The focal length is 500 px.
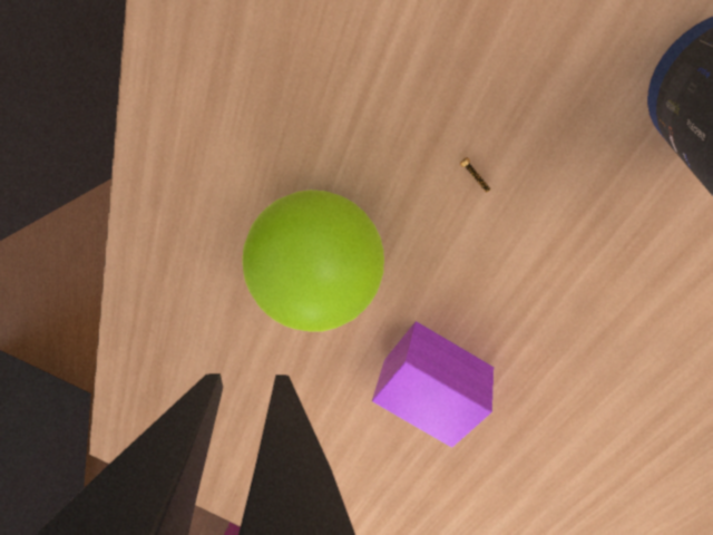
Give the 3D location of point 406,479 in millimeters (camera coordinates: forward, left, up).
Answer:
(359, -35, -152)

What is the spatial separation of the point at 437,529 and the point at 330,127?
1.015ft

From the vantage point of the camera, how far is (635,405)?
0.276 metres

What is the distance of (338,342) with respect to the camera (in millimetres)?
307

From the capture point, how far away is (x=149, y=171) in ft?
0.908

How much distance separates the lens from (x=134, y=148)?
0.892 feet

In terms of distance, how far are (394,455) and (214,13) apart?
287mm

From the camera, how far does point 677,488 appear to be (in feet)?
0.980

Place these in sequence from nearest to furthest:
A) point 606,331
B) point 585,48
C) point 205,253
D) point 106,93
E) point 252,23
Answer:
1. point 585,48
2. point 252,23
3. point 606,331
4. point 205,253
5. point 106,93

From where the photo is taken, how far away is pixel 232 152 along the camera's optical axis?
0.846 ft

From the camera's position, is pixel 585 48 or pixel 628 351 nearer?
pixel 585 48

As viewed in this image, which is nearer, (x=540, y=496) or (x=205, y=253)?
(x=205, y=253)

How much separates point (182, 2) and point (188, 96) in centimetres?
4.1

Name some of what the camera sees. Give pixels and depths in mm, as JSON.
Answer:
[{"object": "block", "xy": [435, 385], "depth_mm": 257}, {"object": "bolt", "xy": [475, 174], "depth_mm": 228}, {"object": "ball", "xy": [313, 261], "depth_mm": 205}]

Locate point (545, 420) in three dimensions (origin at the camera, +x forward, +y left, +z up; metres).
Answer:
(0.298, -0.112, -0.091)

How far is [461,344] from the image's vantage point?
28.4 cm

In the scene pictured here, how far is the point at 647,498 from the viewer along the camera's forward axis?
30.9cm

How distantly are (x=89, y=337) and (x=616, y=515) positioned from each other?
143.8 centimetres
